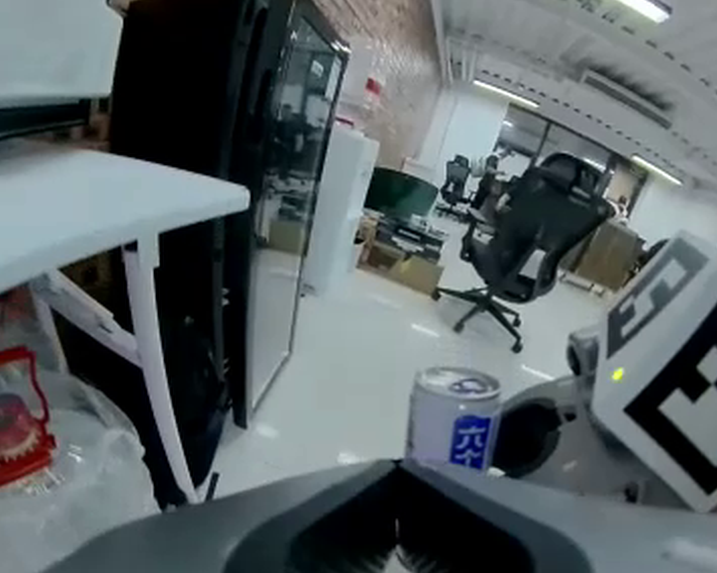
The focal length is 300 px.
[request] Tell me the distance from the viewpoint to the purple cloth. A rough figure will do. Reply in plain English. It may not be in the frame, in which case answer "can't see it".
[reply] can't see it
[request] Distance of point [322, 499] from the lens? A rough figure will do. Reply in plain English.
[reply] In camera coordinates, point [322, 499] has a depth of 0.07 m.
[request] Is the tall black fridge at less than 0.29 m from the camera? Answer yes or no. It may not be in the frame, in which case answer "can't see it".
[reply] no
